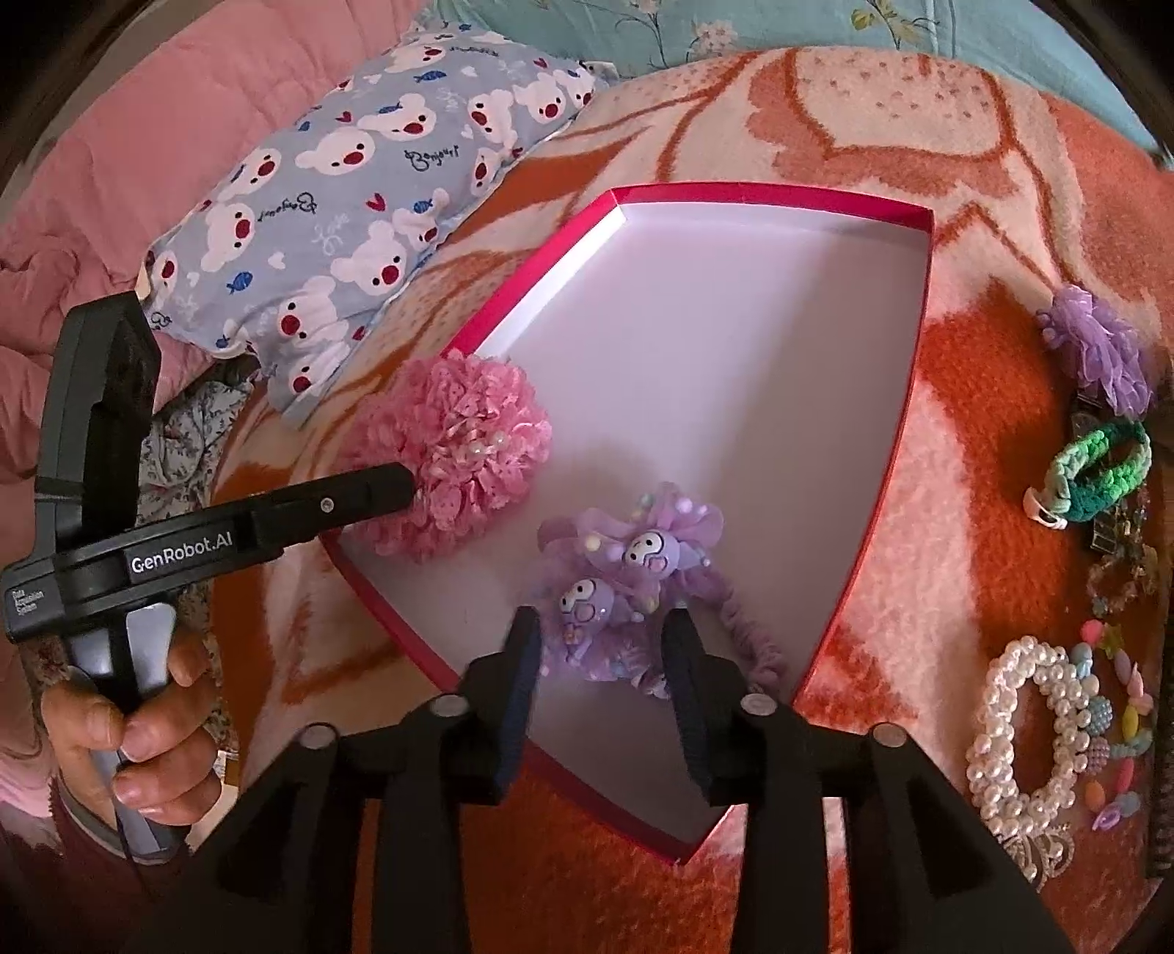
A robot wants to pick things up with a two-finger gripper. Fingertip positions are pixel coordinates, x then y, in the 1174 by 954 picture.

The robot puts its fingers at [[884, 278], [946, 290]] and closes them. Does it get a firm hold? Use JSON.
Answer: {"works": false, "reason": "off_balance"}

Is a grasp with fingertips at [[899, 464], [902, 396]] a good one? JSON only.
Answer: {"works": false, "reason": "too_narrow"}

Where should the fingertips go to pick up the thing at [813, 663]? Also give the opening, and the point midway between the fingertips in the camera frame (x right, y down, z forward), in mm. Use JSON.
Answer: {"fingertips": [[869, 413], [933, 436]], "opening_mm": 25, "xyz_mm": [105, -27, 129]}

